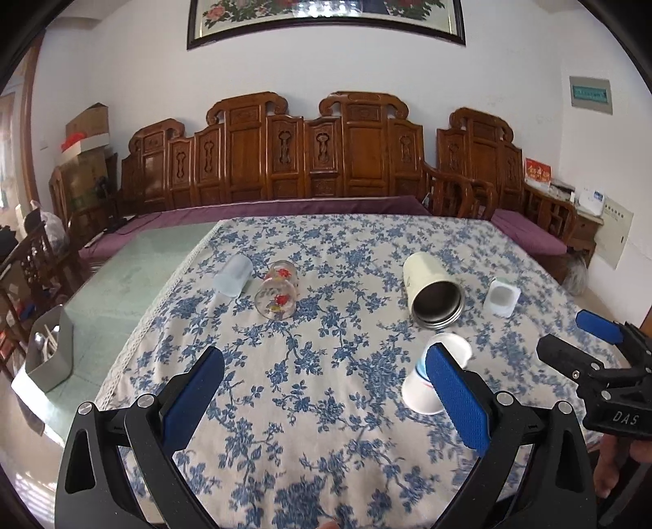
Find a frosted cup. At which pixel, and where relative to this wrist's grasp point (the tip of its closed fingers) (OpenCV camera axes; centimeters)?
(233, 275), offset (-16.7, -3.7, 30.5)

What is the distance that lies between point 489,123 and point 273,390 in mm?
1819

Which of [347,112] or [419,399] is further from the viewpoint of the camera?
[347,112]

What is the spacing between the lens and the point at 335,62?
1.08 metres

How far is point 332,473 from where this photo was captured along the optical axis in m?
0.20

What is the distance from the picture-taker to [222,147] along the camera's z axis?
1287 mm

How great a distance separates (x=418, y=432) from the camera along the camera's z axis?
0.23 metres

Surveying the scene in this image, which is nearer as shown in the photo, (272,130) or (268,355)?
(268,355)

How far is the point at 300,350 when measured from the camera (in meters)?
0.35

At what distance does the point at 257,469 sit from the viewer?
0.654 feet

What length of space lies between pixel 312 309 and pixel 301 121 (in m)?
1.26

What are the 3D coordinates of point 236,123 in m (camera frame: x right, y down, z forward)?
(-0.530, -0.914, 1.232)

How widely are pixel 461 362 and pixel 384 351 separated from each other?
13.6 cm

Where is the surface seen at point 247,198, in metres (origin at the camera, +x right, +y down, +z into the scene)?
(-0.463, -0.462, 1.391)

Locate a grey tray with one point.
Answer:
[51, 350]

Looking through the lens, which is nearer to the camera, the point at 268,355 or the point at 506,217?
the point at 268,355

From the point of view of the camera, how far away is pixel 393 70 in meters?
1.08

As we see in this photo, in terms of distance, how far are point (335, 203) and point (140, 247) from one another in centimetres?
94.4

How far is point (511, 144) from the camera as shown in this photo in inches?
46.42
